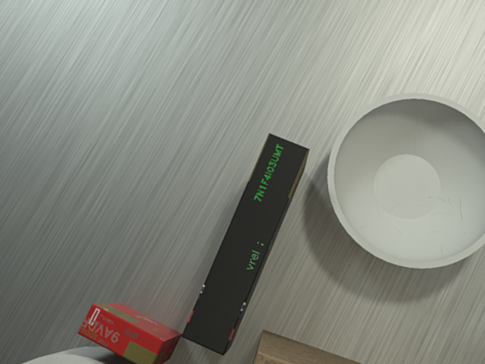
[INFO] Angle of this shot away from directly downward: 11 deg
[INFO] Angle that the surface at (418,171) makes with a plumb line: 90 deg
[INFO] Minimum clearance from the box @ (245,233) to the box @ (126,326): 0.007 meters
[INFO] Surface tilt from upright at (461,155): 53 deg
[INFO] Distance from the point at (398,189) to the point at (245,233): 0.108 meters
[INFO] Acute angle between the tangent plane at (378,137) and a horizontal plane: 36 deg
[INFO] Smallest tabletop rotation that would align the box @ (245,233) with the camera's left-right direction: 67 deg
